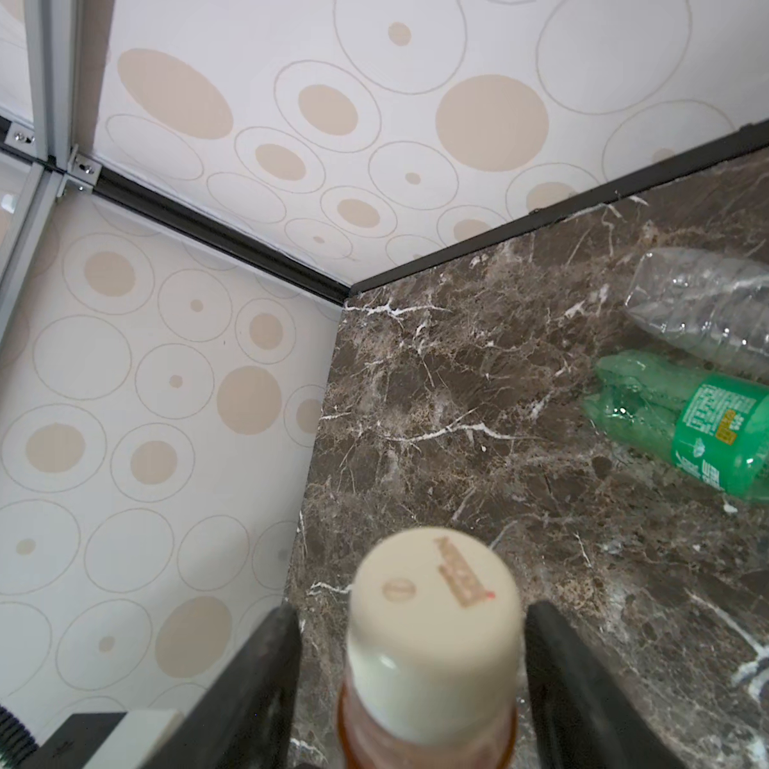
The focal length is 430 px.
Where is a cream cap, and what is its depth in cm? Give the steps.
Pixel: (434, 620)
Edges: (348, 632), (520, 642)
Span in the image = sqrt((520 - 348)^2 + (642 - 632)^2) = 172 px
Physical span: about 3.0 cm
Depth = focal length * physical span / span in the image = 430 * 3.0 / 172 = 7.5 cm
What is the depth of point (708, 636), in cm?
26.5
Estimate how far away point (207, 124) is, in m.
0.465
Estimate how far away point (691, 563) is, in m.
0.280
